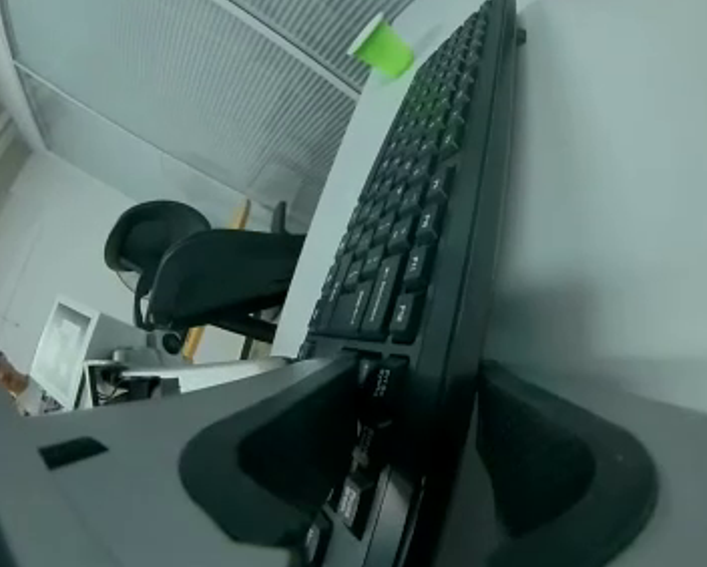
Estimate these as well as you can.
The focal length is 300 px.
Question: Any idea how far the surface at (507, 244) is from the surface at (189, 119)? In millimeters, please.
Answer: About 1401 millimetres.

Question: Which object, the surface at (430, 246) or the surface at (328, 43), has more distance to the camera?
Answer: The surface at (328, 43).

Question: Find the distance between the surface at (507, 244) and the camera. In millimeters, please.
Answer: About 135 millimetres.

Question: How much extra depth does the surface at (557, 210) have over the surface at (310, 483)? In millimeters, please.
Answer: About 26 millimetres.

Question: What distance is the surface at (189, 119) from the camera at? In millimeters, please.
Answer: About 1109 millimetres.

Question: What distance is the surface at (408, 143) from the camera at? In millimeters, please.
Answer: About 147 millimetres.

